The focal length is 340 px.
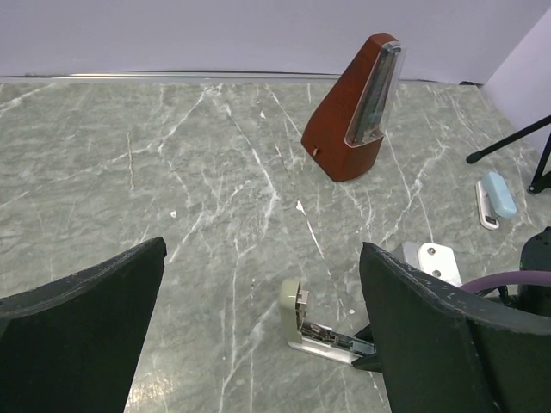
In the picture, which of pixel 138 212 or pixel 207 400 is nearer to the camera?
pixel 207 400

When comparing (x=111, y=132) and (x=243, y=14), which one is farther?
(x=243, y=14)

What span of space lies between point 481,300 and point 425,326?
0.016 m

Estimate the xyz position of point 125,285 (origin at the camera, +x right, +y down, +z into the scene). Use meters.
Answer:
(-0.049, 0.025, 0.111)

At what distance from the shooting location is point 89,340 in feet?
0.296

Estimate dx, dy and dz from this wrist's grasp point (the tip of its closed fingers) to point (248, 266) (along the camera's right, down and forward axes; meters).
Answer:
(-0.026, 0.054, 0.272)

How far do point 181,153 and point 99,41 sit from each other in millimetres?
235

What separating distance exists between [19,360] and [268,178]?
1.484 feet

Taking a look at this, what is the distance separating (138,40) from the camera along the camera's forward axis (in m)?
0.552

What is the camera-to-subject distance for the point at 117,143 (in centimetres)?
48.3

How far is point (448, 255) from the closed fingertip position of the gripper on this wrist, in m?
0.178

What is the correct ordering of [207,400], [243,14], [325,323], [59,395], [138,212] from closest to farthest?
[59,395], [207,400], [325,323], [138,212], [243,14]

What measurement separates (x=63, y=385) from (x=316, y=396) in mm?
329

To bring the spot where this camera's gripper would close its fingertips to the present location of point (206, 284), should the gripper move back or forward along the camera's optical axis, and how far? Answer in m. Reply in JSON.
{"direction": "forward", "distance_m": 0.246}

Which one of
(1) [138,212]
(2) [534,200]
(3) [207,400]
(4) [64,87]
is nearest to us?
(3) [207,400]

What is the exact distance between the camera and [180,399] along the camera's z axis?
32.4cm

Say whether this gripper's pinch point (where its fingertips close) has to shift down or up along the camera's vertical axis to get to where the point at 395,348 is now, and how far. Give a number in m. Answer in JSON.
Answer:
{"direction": "down", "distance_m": 0.026}

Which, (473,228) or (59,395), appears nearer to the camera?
(59,395)

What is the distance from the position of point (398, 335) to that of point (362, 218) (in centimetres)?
41.5

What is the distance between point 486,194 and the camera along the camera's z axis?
0.586 m

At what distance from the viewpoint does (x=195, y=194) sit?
0.463 m

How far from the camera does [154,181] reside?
0.459 meters

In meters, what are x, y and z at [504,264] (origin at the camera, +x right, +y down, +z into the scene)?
(0.358, 0.087, 0.520)

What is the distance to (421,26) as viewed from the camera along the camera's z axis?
2.262 ft

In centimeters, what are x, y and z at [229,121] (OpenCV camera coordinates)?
(-7.5, -14.5, 56.2)

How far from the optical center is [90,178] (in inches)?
17.33

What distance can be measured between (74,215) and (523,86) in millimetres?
958
